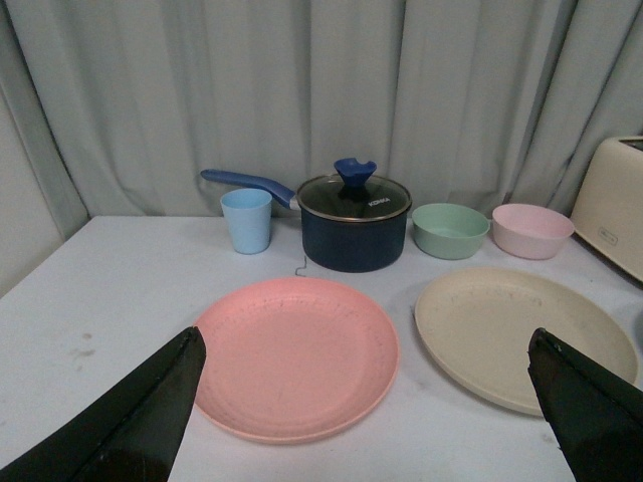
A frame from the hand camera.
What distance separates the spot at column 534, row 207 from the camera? 26.5 inches.
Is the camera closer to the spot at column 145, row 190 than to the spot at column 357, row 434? No.
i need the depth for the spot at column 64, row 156 25.2 inches.
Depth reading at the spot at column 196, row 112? 24.0 inches.
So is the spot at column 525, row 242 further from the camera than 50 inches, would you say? No.
